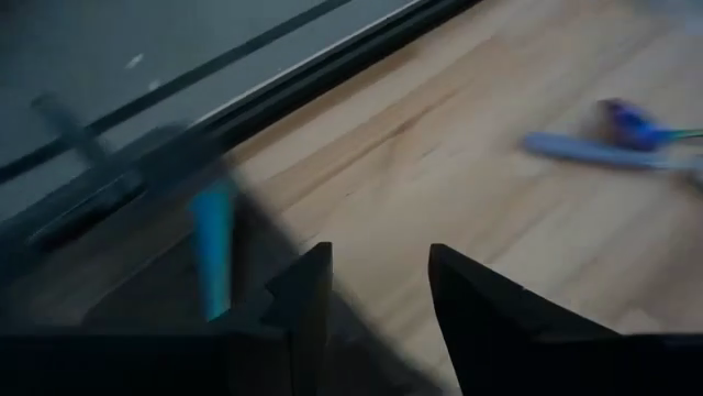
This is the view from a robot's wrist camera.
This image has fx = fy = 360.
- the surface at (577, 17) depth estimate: 33.0 centimeters
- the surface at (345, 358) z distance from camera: 20.4 centimeters
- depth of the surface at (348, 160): 26.2 centimeters
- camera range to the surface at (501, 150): 26.6 centimeters
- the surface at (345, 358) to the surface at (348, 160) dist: 13.4 centimeters
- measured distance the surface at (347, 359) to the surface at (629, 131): 25.3 centimeters
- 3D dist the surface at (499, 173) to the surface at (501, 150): 2.1 centimeters
